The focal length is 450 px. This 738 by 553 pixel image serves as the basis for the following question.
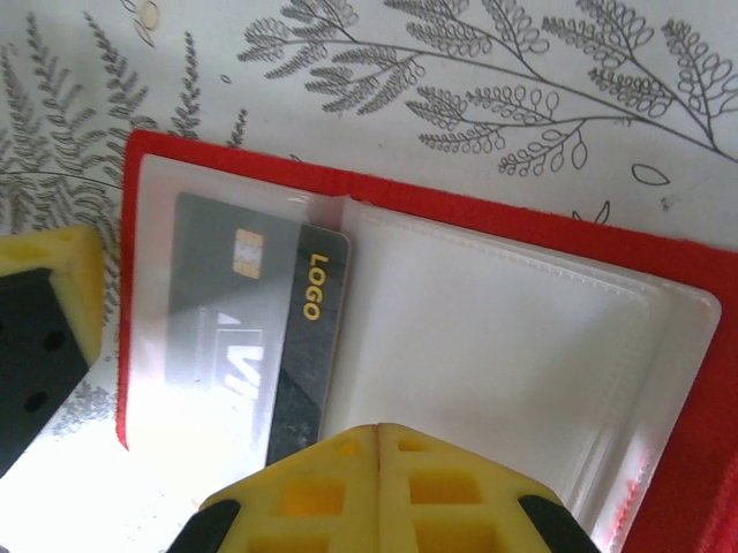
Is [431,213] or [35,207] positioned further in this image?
[35,207]

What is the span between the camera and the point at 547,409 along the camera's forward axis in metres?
0.090

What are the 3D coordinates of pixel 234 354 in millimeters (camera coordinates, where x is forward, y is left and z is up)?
(123, 38, -21)

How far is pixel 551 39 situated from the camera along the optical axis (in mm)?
84

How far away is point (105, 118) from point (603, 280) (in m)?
0.148

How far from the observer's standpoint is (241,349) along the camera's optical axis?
0.121 meters

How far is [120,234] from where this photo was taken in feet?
0.461

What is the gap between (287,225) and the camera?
0.358 ft

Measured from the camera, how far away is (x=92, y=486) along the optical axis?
172 millimetres

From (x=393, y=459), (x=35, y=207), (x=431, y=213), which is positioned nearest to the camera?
(x=393, y=459)

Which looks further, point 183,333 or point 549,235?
point 183,333

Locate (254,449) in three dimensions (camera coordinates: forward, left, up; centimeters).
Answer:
(12.5, 3.3, -4.9)

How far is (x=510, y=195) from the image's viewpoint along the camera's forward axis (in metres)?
0.092

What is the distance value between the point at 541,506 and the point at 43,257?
0.418 feet

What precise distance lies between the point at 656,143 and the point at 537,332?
40 millimetres

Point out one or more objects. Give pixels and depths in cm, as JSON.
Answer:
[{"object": "dark grey credit card", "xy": [260, 311], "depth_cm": 11.6}, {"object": "red card holder", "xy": [461, 219], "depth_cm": 9.5}]

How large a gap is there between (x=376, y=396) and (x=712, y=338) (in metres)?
0.067

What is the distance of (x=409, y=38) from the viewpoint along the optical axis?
96 mm
